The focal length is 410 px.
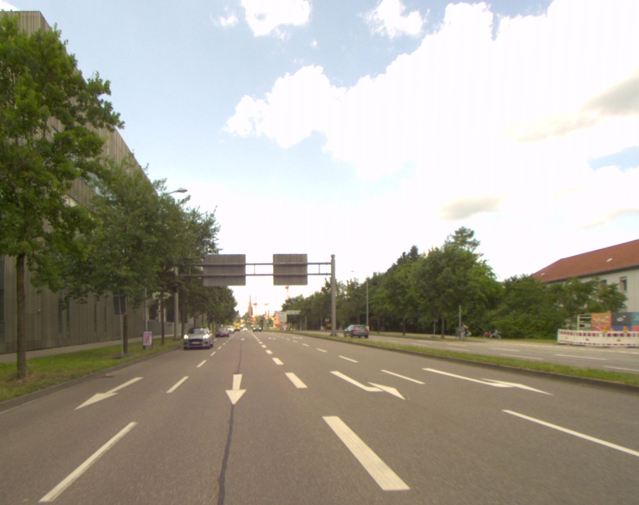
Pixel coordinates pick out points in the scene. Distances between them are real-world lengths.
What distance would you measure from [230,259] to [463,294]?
72.6 ft

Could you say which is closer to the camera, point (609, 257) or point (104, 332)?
point (104, 332)

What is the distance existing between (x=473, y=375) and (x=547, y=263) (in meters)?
75.1

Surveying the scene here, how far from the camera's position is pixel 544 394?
357 inches

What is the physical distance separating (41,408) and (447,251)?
133 ft

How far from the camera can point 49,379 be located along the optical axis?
1038 centimetres

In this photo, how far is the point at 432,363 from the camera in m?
15.2

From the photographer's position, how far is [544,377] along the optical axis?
1080cm

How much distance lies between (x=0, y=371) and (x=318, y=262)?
95.6 ft

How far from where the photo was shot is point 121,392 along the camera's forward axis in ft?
30.9

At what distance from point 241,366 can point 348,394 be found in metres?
7.08

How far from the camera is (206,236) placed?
1531 inches

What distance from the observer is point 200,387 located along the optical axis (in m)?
10.2

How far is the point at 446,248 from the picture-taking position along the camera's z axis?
143ft

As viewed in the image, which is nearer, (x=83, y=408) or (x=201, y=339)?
(x=83, y=408)

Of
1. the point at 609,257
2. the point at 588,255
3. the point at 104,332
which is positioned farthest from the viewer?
the point at 588,255

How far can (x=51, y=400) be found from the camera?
325 inches

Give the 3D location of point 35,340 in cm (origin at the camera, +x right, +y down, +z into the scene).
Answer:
(-1737, 512, 2185)

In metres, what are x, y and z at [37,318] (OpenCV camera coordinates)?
(-17.47, 3.86, 22.39)

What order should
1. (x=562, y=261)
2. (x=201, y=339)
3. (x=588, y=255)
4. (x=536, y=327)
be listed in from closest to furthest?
(x=201, y=339) → (x=536, y=327) → (x=588, y=255) → (x=562, y=261)

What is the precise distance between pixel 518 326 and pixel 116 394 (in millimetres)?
43455

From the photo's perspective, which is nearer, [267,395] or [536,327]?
[267,395]

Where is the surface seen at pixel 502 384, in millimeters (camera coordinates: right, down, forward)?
(4246, 3197, 10338)
